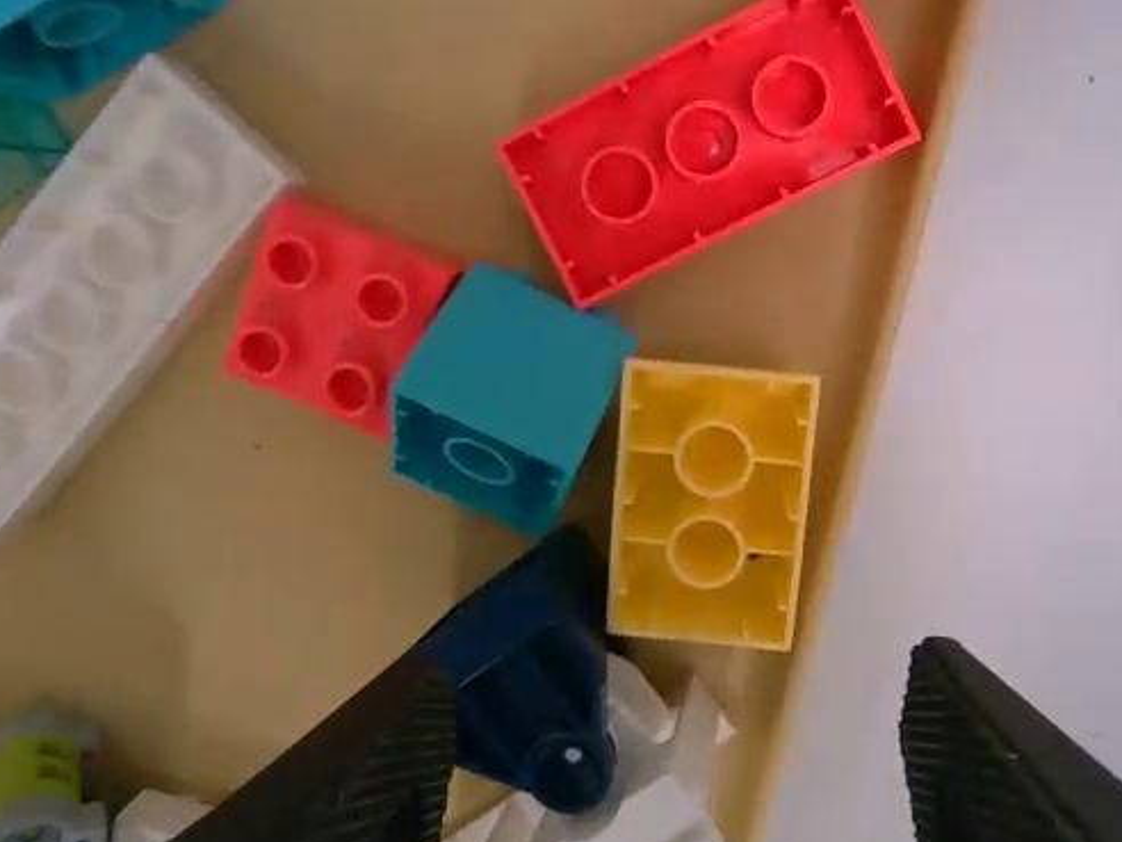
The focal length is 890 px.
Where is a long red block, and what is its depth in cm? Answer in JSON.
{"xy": [710, 133], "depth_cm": 15.2}
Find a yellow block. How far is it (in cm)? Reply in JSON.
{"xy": [708, 505], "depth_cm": 15.2}
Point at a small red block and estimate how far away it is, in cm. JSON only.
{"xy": [343, 313], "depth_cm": 15.0}
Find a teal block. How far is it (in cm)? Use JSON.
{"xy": [511, 400], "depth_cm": 14.3}
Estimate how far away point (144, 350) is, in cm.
16.3
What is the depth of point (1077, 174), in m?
0.162
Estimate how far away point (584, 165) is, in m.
0.154
